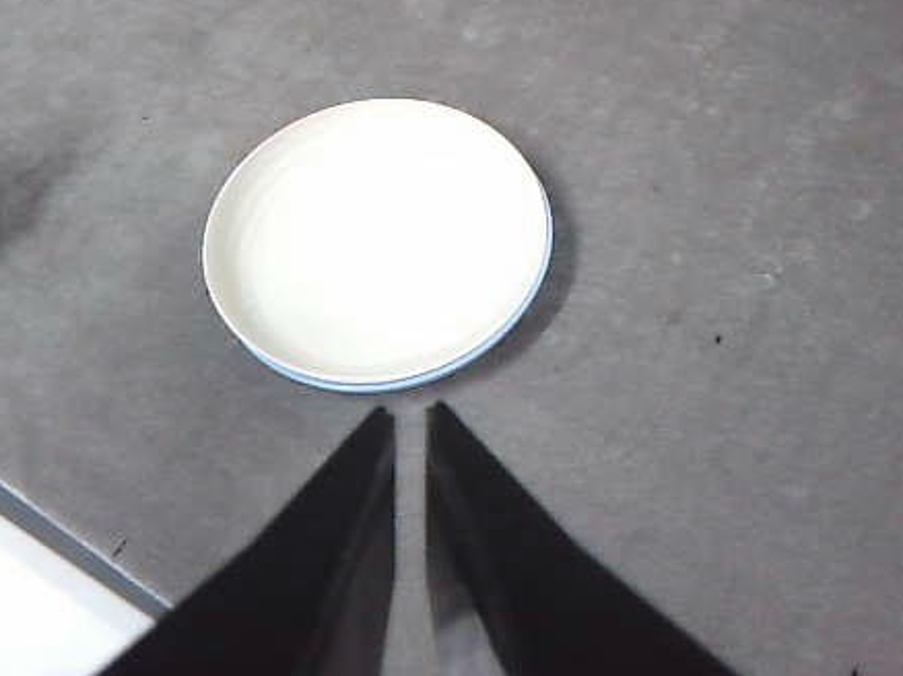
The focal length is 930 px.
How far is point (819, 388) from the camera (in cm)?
46.2
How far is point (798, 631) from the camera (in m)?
0.40
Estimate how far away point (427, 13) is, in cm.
69.8
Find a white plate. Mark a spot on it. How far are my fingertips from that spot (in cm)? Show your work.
Where the fingertips would meet: at (413, 436), depth ≈ 12.3 cm
White plate: at (378, 238), depth ≈ 56.6 cm
Forward = object depth - fingertip depth = 56.6 - 12.3 = 44.3 cm
Right of the fingertips ≈ -1.8 cm
Down from the fingertips ≈ -1.5 cm
Straight-line distance = √(forward² + right² + down²) = √(44.3² + (-1.8)² + (-1.5)²) = 44.4 cm
